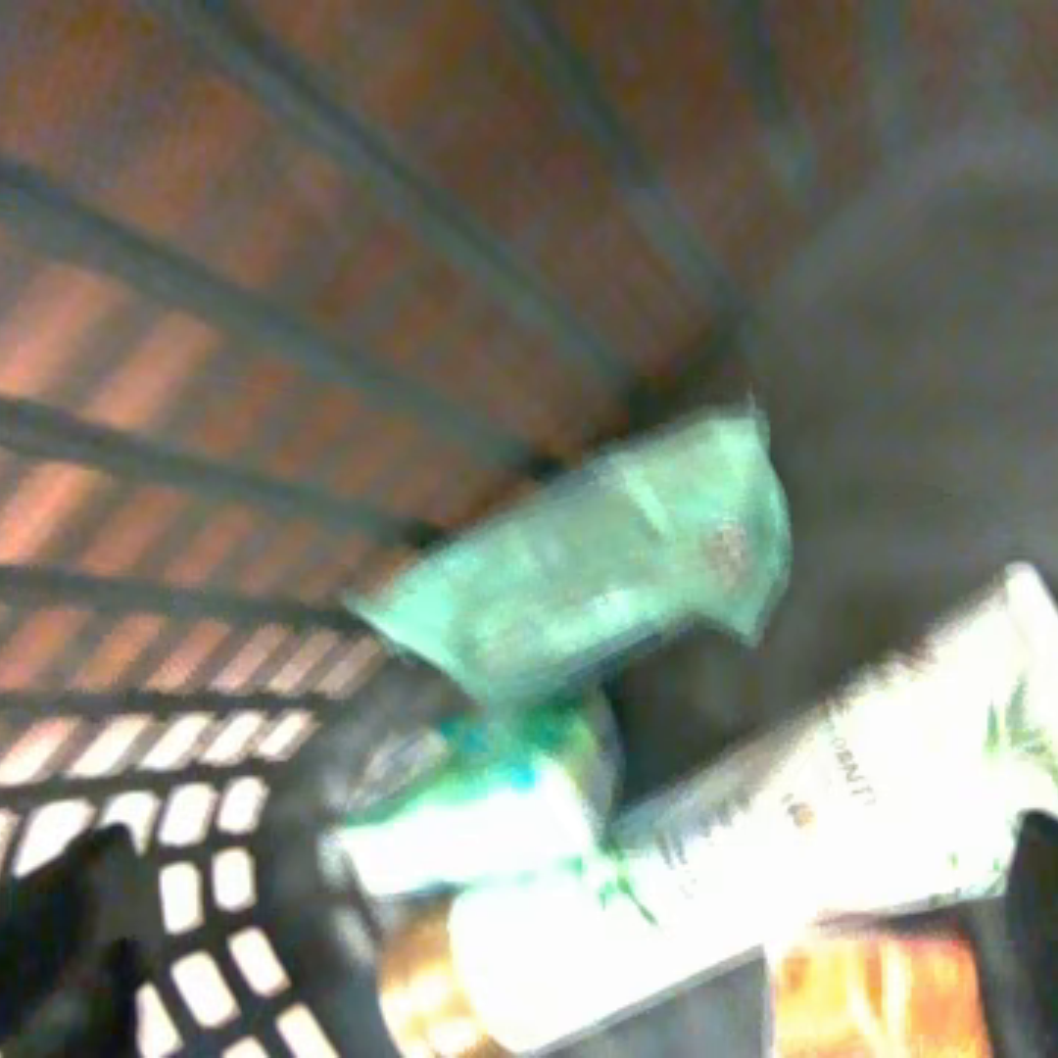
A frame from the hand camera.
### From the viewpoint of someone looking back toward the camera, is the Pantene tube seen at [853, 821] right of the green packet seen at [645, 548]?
no

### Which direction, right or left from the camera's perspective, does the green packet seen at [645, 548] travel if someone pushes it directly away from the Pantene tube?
left

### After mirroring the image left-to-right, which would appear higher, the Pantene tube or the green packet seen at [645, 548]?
the green packet

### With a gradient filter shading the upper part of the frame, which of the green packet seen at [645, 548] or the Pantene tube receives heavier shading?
the green packet

